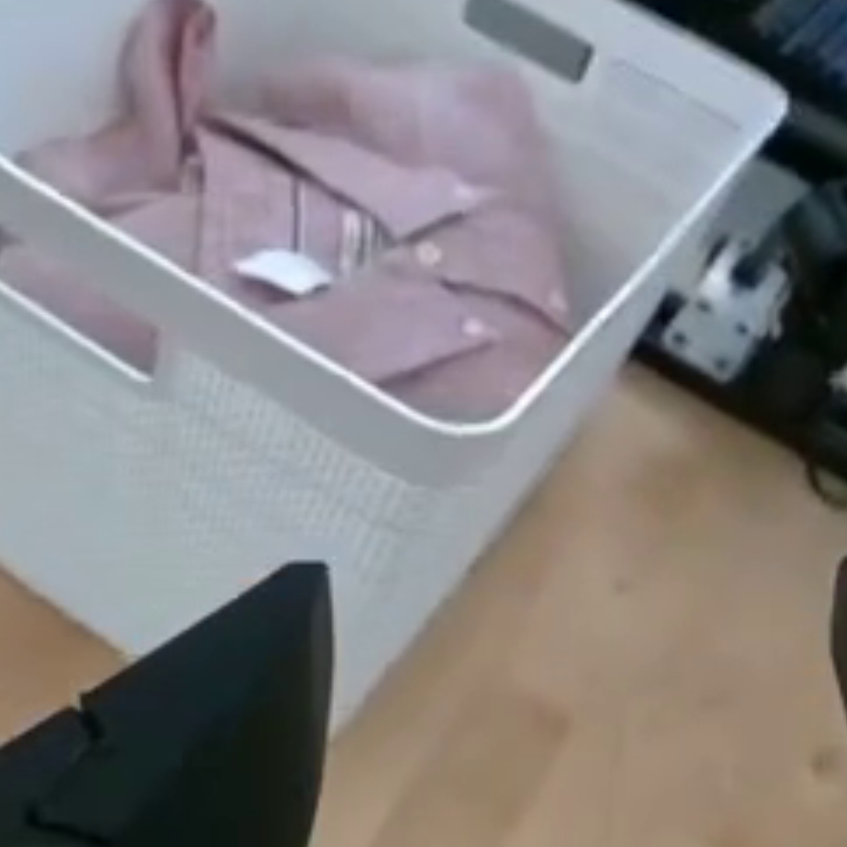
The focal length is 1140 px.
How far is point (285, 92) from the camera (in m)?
0.590
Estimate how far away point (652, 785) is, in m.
0.509
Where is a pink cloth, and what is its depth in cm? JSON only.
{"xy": [379, 173], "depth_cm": 55.1}
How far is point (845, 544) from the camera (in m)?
0.678
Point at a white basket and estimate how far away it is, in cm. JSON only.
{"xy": [138, 488], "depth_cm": 39.2}
